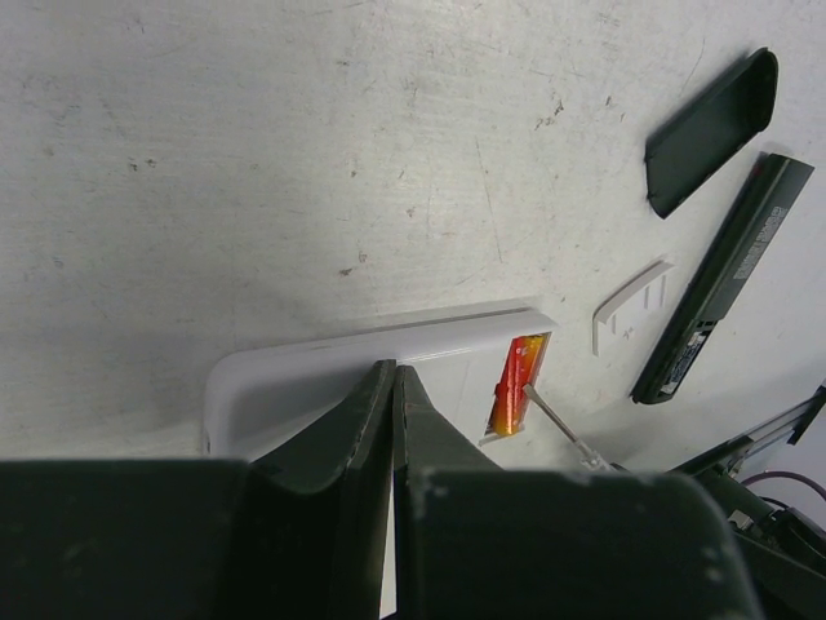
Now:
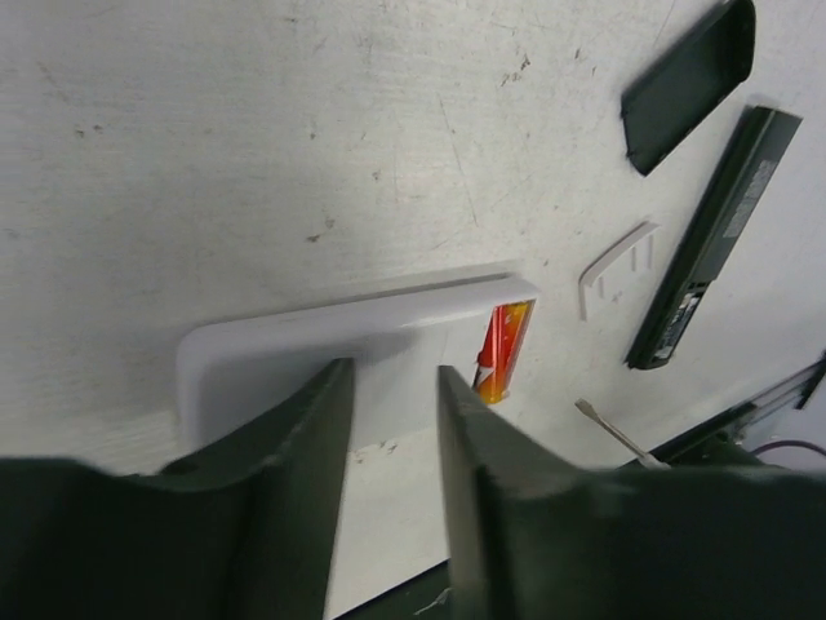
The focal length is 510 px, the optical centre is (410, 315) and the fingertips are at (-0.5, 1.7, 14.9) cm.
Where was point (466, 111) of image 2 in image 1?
[500, 153]
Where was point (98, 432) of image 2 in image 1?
[122, 455]
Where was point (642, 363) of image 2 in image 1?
[647, 398]
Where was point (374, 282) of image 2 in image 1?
[401, 314]
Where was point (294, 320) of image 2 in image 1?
[323, 352]
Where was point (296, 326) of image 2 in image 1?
[325, 358]
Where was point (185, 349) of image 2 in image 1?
[215, 375]
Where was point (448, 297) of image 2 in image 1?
[469, 329]
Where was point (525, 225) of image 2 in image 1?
[547, 262]
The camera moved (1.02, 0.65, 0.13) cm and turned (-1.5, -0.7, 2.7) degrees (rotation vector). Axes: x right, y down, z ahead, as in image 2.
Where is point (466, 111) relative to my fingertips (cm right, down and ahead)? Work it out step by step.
Same point in image 1: (500, 153)
Lens distortion: small
Corrected for the turn = (500, 153) rotated by (1.5, 0.7, -2.7) degrees = (499, 134)
Parallax in x = 499 - 466 = 33 px
Pixels from centre = 499 - 410 = 89 px
Depth = (focal length · move right - pixels from centre · move ahead) / parallax = (510 · 1.02 - 89 · 0.13) / 33 = (520.2 - 11.57) / 33 = 508.63 / 33 = 15.4 cm
Right of the camera = (x - centre x) · depth / focal length = (466 - 410) · 15.4 / 510 = 1.7 cm
Down from the camera = (y - centre y) · depth / focal length = (111 - 315) · 15.4 / 510 = -6.2 cm
From the fingertips = (right, down, depth) - fingertips = (1.7, -6.2, 15.4) - (-0.5, 1.7, 14.9) = (2.2, -7.9, 0.5) cm
Would closing now pinch that exact spot? no
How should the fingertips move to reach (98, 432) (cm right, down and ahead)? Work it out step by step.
Same point in image 1: (122, 455)
Lens distortion: small
Corrected for the turn = (122, 455) rotated by (1.5, 0.7, -2.7) degrees = (139, 453)
Parallax in x = 139 - 98 = 41 px
Pixels from centre = 139 - 410 = -271 px
Depth = (focal length · move right - pixels from centre · move ahead) / parallax = (510 · 1.02 - (-271) · 0.13) / 41 = (520.2 - (-35.23)) / 41 = 555.43 / 41 = 13.5 cm
Right of the camera = (x - centre x) · depth / focal length = (98 - 410) · 13.5 / 510 = -8.3 cm
Down from the camera = (y - centre y) · depth / focal length = (432 - 315) · 13.5 / 510 = 3.1 cm
From the fingertips = (right, down, depth) - fingertips = (-8.3, 3.1, 13.5) - (-0.5, 1.7, 14.9) = (-7.8, 1.4, -1.4) cm
Would closing now pinch that exact spot? no
